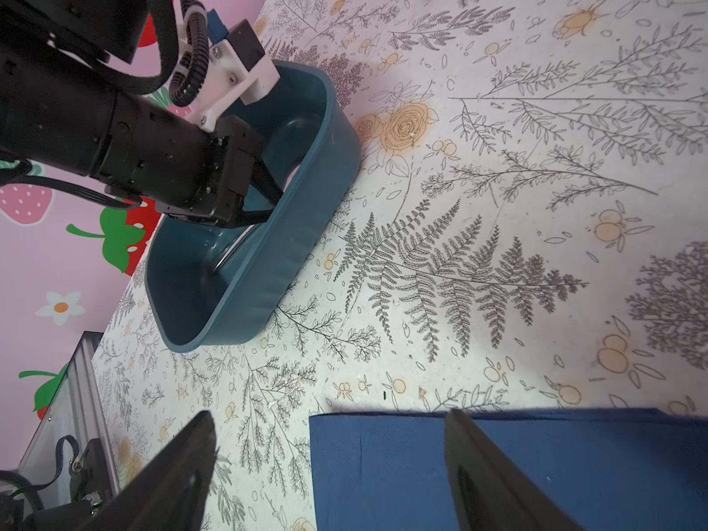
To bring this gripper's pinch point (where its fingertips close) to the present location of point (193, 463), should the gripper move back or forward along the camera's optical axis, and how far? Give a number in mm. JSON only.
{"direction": "back", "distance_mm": 18}

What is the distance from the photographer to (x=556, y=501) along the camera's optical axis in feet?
0.48

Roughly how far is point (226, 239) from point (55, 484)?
39.6 cm

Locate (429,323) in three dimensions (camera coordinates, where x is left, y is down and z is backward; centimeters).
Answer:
(-4.8, 3.5, -19.9)

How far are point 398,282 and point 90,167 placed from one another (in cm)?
20.0

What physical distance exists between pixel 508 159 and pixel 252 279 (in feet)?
0.63

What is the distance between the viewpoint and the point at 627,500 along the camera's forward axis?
0.446ft

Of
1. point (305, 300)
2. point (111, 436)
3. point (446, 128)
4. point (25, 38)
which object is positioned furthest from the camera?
point (111, 436)

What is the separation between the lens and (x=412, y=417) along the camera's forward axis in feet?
0.61

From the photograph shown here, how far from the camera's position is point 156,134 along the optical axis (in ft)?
0.55

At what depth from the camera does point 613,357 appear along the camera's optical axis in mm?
152

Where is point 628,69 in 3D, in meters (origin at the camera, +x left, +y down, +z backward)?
(-0.153, -0.104, -0.179)

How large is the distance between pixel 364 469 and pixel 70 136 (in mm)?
242

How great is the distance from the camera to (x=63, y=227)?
432 mm

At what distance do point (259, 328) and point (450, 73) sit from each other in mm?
256

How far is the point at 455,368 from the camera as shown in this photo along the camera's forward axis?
185 mm

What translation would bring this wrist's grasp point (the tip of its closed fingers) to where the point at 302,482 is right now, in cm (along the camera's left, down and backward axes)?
(2.9, 10.0, -12.4)

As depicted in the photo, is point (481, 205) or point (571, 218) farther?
point (481, 205)

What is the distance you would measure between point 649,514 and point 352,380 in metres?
0.15

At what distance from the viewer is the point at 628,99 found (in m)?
0.17

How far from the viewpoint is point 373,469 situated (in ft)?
0.62

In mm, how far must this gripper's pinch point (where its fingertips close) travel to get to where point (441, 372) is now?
113

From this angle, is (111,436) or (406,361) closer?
(406,361)

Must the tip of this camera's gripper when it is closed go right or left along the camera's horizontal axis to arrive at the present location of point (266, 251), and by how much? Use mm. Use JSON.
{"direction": "left", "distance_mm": 57}

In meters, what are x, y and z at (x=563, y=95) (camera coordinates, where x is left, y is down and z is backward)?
(-0.128, -0.098, -0.193)

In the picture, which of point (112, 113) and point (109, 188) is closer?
point (112, 113)

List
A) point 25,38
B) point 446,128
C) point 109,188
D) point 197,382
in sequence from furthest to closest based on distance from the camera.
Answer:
point 197,382 → point 446,128 → point 109,188 → point 25,38
